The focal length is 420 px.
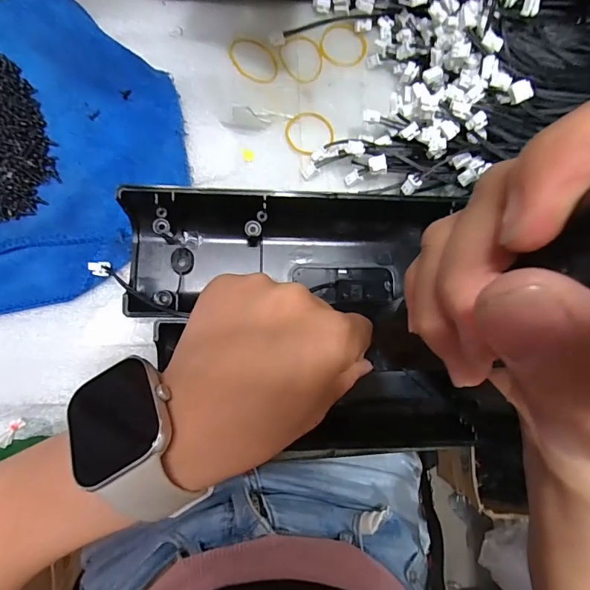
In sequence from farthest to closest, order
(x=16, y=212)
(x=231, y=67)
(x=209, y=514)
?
(x=209, y=514) → (x=231, y=67) → (x=16, y=212)

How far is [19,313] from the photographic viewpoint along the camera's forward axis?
0.237 meters

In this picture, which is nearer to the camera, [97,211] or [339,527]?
[97,211]

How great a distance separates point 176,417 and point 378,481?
0.337 meters

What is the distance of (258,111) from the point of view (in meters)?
0.259

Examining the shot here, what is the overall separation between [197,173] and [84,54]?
0.088 meters

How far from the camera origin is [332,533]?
36.9 cm

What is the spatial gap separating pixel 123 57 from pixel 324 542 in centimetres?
37.0

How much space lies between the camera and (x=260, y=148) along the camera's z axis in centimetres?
26.1

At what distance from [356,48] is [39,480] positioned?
298 mm

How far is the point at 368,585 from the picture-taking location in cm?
33.2

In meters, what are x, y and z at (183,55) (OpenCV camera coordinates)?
(-0.069, -0.147, 0.256)

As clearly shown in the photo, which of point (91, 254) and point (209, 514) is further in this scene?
point (209, 514)

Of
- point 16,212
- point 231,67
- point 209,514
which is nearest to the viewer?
point 16,212

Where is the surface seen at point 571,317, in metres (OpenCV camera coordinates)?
(0.048, 0.004, 0.072)

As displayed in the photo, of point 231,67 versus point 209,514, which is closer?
point 231,67

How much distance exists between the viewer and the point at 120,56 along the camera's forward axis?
235 millimetres

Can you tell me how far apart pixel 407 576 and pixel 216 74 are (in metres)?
0.427

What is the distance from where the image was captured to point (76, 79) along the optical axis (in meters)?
0.240

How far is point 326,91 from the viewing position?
0.888 ft

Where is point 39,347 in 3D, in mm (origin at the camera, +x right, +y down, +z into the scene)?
(-144, 30, 234)

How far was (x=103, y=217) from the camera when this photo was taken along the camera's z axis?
24.1cm

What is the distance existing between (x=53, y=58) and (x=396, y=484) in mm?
463
